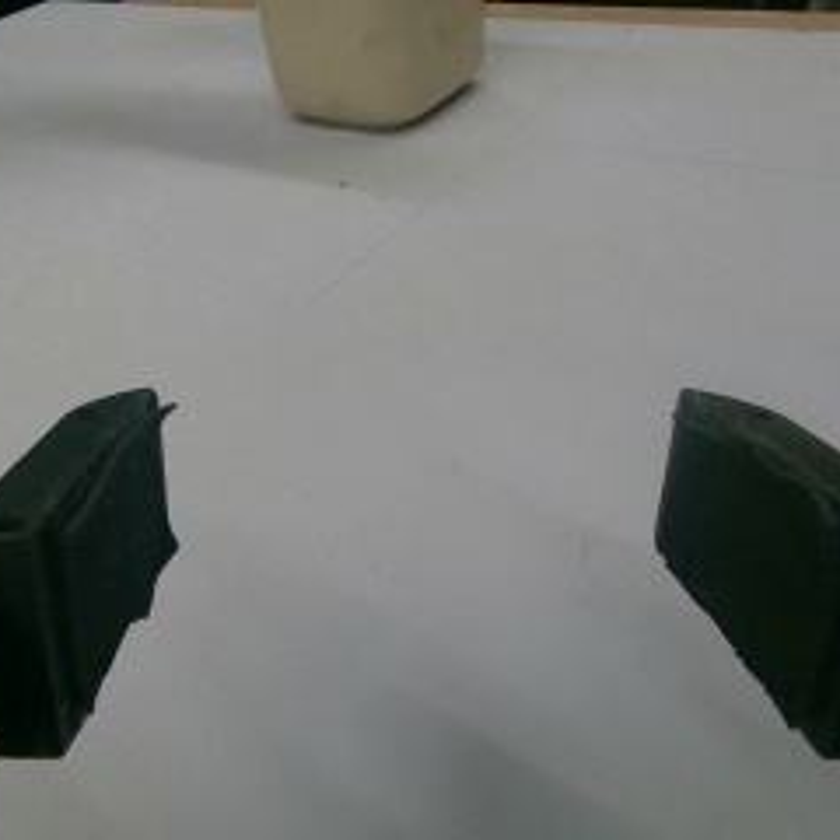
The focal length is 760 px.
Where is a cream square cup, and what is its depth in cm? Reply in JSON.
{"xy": [372, 57], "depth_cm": 30.6}
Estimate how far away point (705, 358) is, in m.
0.195
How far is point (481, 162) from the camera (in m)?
0.298
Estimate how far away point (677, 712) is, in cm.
13.0
